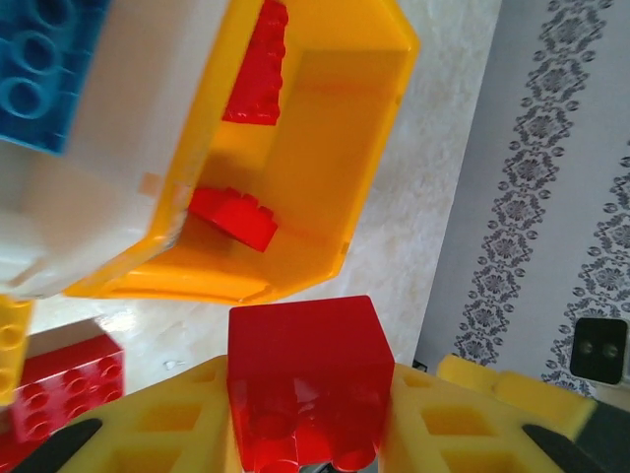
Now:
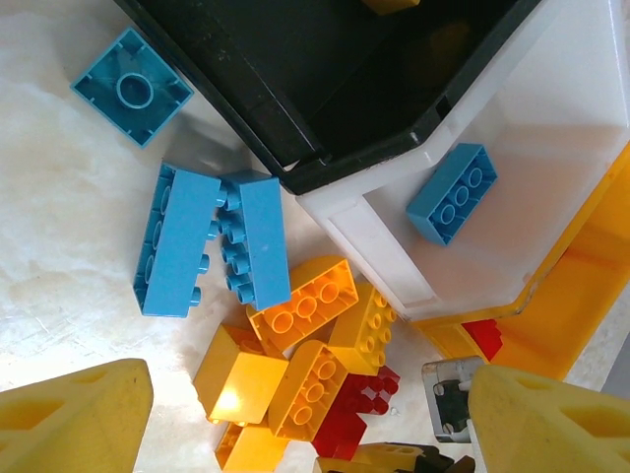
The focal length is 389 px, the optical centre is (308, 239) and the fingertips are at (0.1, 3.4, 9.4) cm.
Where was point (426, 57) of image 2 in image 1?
out of view
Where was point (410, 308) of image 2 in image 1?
[21, 286]
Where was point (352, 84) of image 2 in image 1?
out of view
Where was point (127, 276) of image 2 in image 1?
out of view
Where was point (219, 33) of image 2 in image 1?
out of view
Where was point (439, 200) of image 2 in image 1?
out of view
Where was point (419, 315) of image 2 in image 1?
[46, 290]
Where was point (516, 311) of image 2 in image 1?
[165, 244]
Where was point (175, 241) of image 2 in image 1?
out of view
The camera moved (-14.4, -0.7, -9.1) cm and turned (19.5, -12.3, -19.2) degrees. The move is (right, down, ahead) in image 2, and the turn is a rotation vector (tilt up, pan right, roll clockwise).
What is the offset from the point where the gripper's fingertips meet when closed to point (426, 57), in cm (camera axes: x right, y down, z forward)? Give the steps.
In image 1: out of view, so can't triangulate
Estimated depth ≈ 17.3 cm
Right of the camera = (x - centre x) * depth / focal length = (426 - 308) * 17.3 / 389 = 5.2 cm
Down from the camera = (y - centre y) * depth / focal length = (57 - 239) * 17.3 / 389 = -8.1 cm
Offset = (right, down, depth) - fingertips = (5.2, -8.1, 17.3) - (0.1, 3.4, 9.4) = (5.1, -11.5, 7.9) cm
Between the fingers? no
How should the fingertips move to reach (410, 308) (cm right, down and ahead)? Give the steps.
In image 1: (21, 286)
Lens distortion: small
With the camera's turn undone = (21, 286) rotated by (-19.5, 12.3, 19.2) degrees = (101, 332)
Shift in x = 101 - 410 = -309 px
Pixels from centre = 101 - 308 = -207 px
Depth = (focal length * move right - pixels from centre * move ahead) / shift = (389 * (-14.4) - (-207) * (-9.1)) / (-309) = (-5601.6 - 1883.7) / (-309) = -7485.3 / (-309) = 24.2 cm
Right of the camera = (x - centre x) * depth / focal length = (410 - 308) * 24.2 / 389 = 6.3 cm
Down from the camera = (y - centre y) * depth / focal length = (308 - 239) * 24.2 / 389 = 4.3 cm
Offset = (right, down, depth) - fingertips = (6.3, 4.3, 24.2) - (0.1, 3.4, 9.4) = (6.2, 0.9, 14.8) cm
Between the fingers? no
